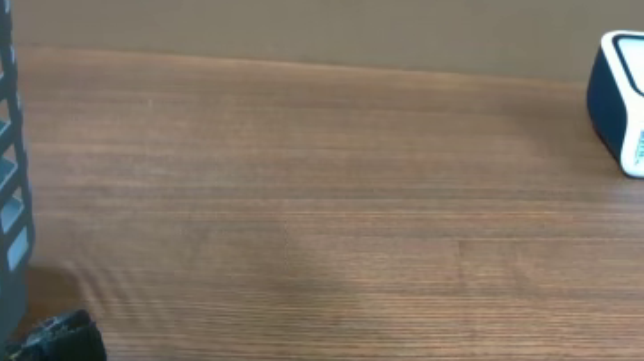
Of the point at [89, 100] and the point at [628, 64], the more distant from the viewpoint is the point at [89, 100].
Of the point at [470, 123] and the point at [4, 59], the lower depth value goes to the point at [4, 59].
Between the point at [628, 64] and the point at [178, 192], the distance is 377 mm.
Between the point at [280, 312] and the point at [31, 29], the one that lies farther from the camera is the point at [31, 29].
Measured from the camera, the point at [178, 192] is 427 mm away.
Measured point to point, the point at [280, 312] and the point at [31, 29] are 463 mm apart.
